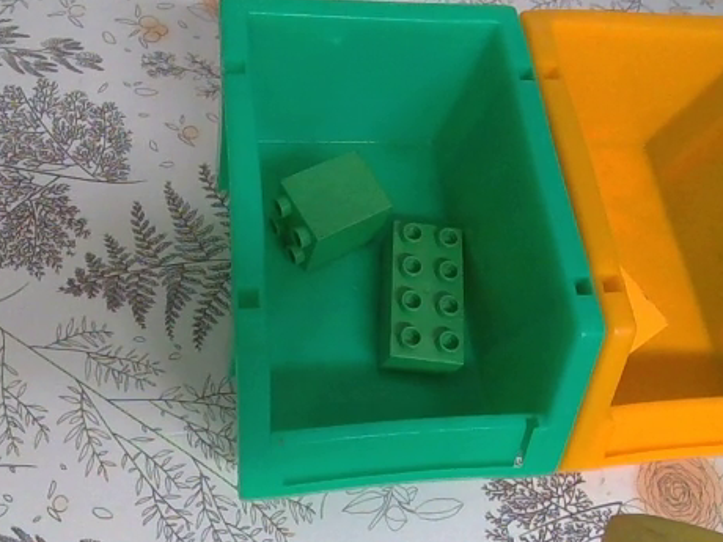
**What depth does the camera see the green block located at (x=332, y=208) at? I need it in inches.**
Roughly 10.1 in.

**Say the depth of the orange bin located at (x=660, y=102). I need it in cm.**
29.0 cm from the camera.

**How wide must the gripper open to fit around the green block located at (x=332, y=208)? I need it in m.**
Approximately 0.050 m.

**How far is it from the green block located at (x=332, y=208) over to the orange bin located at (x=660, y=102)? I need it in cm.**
About 17.4 cm apart.

